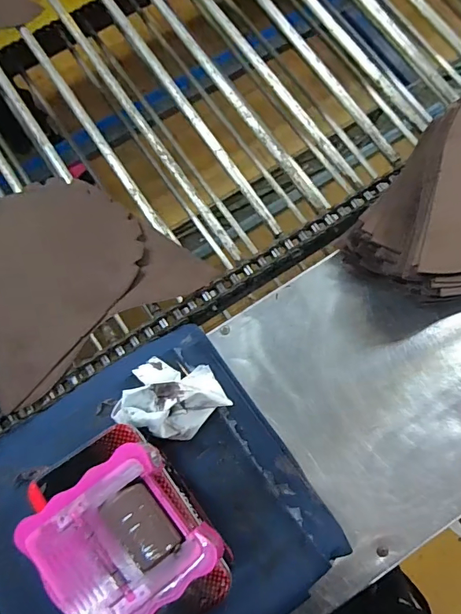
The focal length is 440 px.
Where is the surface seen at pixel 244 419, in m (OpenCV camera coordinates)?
(0.015, 0.121, 0.435)

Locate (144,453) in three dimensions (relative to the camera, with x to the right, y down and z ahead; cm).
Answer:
(-6.2, 11.1, 30.7)

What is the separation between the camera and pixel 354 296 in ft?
1.580

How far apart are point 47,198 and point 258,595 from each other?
19.74 inches

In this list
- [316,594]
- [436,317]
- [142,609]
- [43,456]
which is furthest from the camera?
[436,317]

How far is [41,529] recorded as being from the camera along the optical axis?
0.284 meters

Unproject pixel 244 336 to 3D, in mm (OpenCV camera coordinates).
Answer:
(17, 39, 473)

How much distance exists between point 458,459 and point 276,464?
183 millimetres

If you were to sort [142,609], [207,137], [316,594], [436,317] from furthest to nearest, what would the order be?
[207,137], [436,317], [316,594], [142,609]

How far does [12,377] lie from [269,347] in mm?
280

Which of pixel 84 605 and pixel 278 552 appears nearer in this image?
pixel 84 605

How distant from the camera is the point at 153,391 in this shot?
0.401 meters

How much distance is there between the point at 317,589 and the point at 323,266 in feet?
1.091

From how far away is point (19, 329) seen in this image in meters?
0.502

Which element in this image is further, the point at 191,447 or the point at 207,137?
the point at 207,137

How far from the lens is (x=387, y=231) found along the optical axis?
468 mm

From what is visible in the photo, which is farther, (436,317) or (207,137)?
(207,137)

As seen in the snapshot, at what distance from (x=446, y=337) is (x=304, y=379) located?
0.158 m

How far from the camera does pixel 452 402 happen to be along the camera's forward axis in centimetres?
43.2

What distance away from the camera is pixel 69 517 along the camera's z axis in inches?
11.29

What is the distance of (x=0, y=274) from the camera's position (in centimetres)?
53.0

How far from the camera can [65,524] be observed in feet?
0.935

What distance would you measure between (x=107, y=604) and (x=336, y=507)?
234 millimetres
